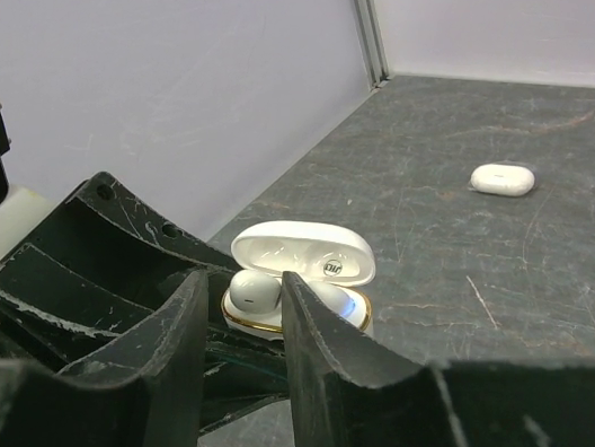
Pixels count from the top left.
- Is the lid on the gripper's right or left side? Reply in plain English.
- The answer is right.
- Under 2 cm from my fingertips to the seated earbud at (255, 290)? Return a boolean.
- True
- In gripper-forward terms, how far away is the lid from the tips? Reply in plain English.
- About 1 cm, forward only.
